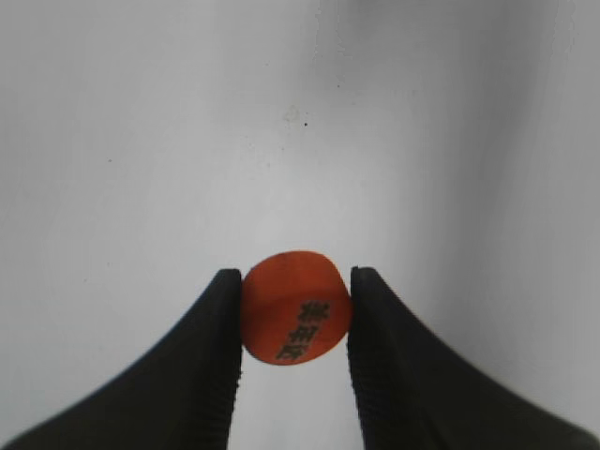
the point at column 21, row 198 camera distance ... 258 mm
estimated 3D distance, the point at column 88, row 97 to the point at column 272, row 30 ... 101 mm
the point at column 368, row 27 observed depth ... 214 mm
